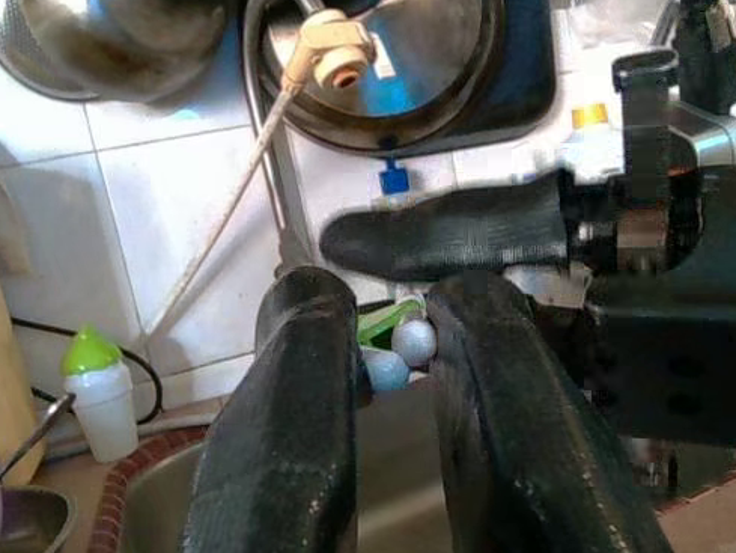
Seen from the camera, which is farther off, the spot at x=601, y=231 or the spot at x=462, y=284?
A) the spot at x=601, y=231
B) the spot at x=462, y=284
A) the spot at x=601, y=231
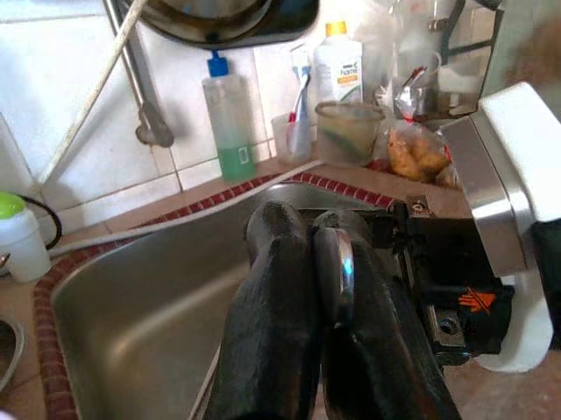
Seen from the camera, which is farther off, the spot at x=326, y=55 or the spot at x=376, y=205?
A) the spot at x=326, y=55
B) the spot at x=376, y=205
A) the spot at x=326, y=55
